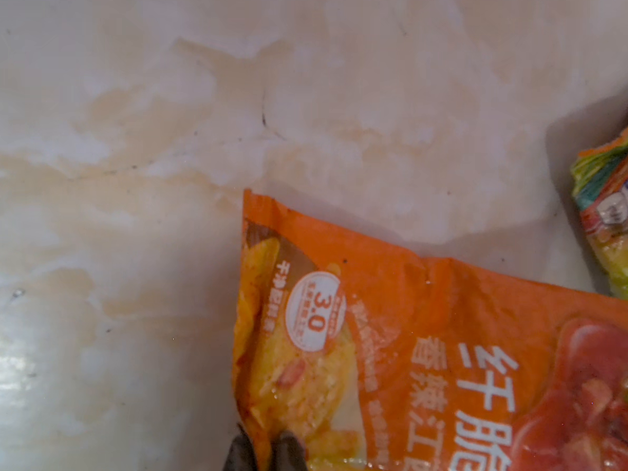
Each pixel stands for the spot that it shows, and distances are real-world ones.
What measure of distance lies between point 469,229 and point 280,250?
0.08m

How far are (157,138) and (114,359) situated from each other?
0.170 ft

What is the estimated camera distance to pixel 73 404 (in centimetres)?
7.8

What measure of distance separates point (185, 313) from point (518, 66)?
128mm

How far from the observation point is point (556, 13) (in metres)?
0.13

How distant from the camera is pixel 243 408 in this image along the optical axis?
0.261 feet

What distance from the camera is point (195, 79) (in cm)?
8.1

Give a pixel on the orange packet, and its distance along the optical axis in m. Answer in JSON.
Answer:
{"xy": [457, 389], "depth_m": 0.100}

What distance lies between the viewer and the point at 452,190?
0.408 ft

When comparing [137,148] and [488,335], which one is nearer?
[137,148]

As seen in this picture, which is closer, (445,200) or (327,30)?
(327,30)

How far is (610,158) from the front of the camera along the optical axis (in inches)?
5.66

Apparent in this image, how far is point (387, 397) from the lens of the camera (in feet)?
0.31

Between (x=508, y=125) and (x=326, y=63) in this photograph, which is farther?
(x=508, y=125)

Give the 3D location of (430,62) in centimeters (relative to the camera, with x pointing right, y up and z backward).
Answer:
(3.3, 4.7, -11.2)

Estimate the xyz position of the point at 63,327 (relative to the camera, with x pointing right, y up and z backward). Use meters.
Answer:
(-0.059, -0.020, -0.074)

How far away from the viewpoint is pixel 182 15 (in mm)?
77

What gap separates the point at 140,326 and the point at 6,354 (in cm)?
2.9
